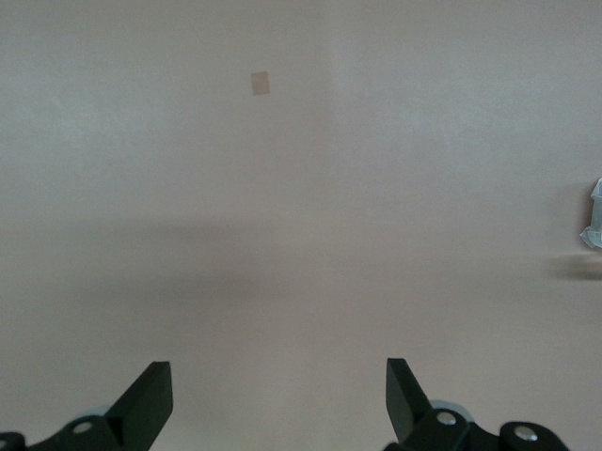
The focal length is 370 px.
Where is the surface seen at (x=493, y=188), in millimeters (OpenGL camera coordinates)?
(274, 60, -525)

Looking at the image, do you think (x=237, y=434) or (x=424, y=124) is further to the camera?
(x=237, y=434)

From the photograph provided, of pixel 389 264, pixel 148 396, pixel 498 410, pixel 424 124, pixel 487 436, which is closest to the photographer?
pixel 487 436

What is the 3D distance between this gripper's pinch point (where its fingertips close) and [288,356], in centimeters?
44.2

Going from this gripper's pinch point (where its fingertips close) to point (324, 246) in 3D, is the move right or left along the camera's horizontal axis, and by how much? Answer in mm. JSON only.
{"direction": "right", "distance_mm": 42}

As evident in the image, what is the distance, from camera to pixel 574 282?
1.791ft

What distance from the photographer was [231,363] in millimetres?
588

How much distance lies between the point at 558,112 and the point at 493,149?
0.325 feet

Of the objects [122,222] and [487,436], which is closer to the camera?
[487,436]

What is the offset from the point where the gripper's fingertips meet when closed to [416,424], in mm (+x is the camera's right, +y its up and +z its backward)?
(45, 1, 51)

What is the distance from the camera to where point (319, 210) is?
53.8cm

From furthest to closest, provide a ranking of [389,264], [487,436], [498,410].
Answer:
[498,410]
[389,264]
[487,436]

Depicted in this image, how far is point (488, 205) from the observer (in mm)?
529

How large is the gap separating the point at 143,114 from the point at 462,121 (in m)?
0.453

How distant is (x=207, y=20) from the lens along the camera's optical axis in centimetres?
49.5

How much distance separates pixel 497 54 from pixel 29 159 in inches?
27.00

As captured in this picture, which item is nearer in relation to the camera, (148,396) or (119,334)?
(148,396)

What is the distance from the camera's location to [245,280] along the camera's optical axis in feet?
1.843

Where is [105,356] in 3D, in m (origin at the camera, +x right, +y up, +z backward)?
(-0.325, -0.209, -0.593)

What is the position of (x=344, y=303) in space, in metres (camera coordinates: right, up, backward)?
(0.063, -0.114, -0.564)

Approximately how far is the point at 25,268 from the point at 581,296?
33.94 inches

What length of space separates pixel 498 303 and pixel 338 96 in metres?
0.394

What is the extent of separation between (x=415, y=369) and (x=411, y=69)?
1.485 ft

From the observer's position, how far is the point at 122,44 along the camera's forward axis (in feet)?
1.653

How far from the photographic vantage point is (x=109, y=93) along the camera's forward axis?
51.7 centimetres

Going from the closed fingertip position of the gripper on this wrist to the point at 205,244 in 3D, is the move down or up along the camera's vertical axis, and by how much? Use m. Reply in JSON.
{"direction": "up", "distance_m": 0.039}

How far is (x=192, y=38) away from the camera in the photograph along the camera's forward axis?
50.0 cm
